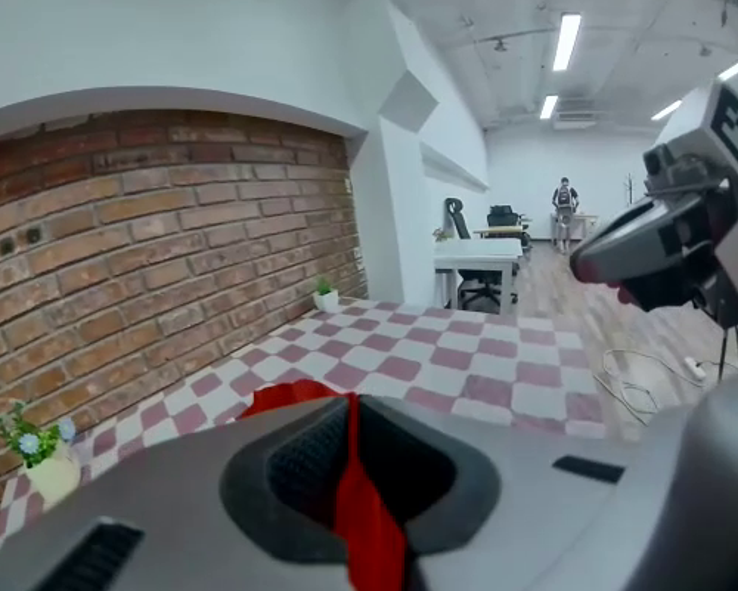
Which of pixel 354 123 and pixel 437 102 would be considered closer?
pixel 354 123

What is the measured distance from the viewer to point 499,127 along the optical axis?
432.3cm

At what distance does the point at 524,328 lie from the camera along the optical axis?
1.645ft

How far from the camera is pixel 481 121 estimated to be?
13.608 feet

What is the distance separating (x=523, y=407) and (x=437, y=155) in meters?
1.815

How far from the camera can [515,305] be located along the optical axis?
2.333 meters

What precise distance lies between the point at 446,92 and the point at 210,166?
8.826 ft

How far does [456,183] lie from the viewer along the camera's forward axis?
2597 mm

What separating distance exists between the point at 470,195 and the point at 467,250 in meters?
2.401

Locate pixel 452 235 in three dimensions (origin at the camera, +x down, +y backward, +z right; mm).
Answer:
(-647, -2335, 914)

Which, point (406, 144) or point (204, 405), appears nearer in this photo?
point (204, 405)

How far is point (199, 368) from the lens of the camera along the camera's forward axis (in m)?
0.487

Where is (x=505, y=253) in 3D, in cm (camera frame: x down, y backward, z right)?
(-25.2, -125.4, 83.7)

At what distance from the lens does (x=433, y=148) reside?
4.542ft

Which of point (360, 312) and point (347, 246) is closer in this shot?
point (360, 312)

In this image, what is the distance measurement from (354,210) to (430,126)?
1036mm

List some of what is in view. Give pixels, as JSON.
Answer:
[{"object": "brick wall", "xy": [98, 254]}]

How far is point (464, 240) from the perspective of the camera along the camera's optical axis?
183.9cm
